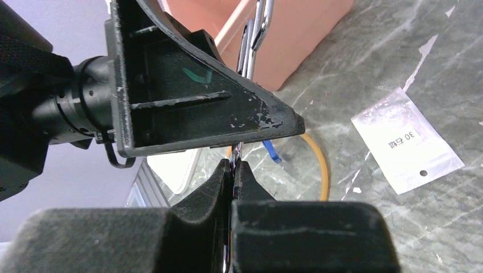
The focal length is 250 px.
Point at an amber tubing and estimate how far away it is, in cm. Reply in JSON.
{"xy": [323, 165], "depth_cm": 29.5}
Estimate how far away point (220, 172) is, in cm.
11.8
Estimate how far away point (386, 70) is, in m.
0.27
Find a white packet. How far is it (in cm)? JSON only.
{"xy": [405, 149], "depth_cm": 23.9}
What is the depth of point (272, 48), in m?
0.30
